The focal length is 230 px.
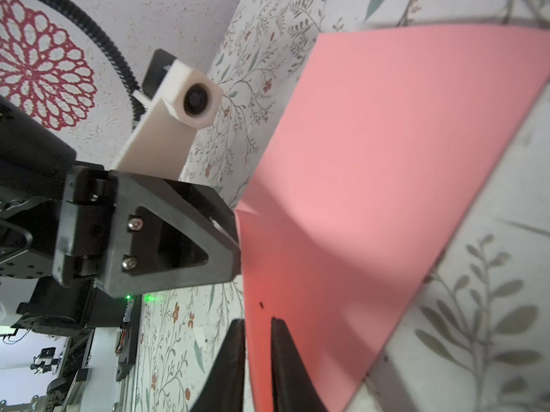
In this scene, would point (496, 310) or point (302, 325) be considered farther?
point (302, 325)

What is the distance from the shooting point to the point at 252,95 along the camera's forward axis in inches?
9.76

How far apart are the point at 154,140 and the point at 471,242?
0.169 meters

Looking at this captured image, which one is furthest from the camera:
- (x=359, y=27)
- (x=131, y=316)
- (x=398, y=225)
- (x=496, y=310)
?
(x=131, y=316)

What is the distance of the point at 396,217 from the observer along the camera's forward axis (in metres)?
0.099

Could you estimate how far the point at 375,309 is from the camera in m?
0.099

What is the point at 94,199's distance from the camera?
128 millimetres

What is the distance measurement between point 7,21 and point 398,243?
0.629m

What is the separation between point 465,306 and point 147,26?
22.45 inches

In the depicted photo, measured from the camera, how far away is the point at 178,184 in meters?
0.159

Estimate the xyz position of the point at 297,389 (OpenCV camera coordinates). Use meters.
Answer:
(0.005, 0.045, 0.062)

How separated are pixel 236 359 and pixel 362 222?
7.3 cm

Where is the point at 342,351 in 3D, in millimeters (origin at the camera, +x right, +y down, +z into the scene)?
(29, 59, 105)

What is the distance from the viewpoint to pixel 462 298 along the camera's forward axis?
8.1cm

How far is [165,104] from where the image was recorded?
14.2 cm

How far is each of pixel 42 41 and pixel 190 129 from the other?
0.467 metres

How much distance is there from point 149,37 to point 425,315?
0.565m

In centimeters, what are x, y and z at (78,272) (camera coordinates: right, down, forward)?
(-11.2, 3.6, 12.5)

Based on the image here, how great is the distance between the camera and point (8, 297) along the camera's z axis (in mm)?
269

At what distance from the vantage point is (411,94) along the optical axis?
0.103 m

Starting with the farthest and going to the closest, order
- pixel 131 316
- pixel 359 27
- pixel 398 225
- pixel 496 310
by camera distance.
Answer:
1. pixel 131 316
2. pixel 359 27
3. pixel 398 225
4. pixel 496 310

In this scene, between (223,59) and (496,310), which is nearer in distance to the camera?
(496,310)

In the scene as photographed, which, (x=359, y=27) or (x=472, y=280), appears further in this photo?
(x=359, y=27)
